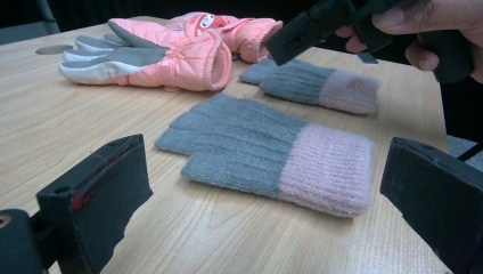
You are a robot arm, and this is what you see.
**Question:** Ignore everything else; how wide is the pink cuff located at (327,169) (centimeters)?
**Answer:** about 5.0 centimeters

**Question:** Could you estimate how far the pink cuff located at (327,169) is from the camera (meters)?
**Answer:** about 0.153 meters

